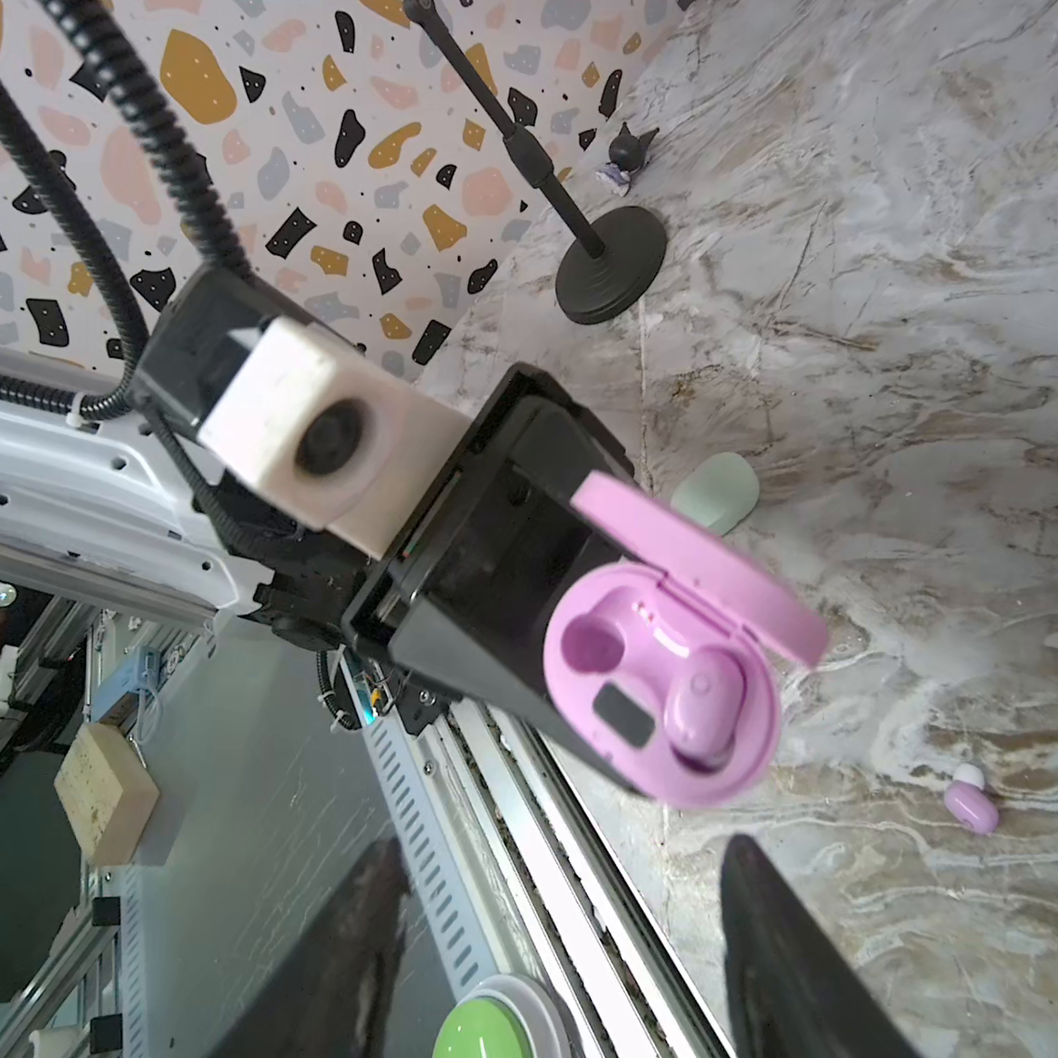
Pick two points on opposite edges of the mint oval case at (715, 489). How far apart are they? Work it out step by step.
Real span ~ 4.5 cm
Endpoints: (694, 469), (745, 517)
Span in pixels = sqrt((745 - 694)**2 + (517 - 469)**2) = 70 px
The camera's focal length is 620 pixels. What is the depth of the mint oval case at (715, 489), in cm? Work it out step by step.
Depth = focal length * real span / span in pixels = 620 * 4.5 / 70 = 39.9 cm
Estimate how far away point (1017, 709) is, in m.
0.29
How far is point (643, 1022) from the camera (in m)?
0.34
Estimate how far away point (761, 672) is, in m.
0.13
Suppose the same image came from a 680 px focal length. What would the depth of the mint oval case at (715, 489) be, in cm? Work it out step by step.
Depth = focal length * real span / span in pixels = 680 * 4.5 / 70 = 43.7 cm
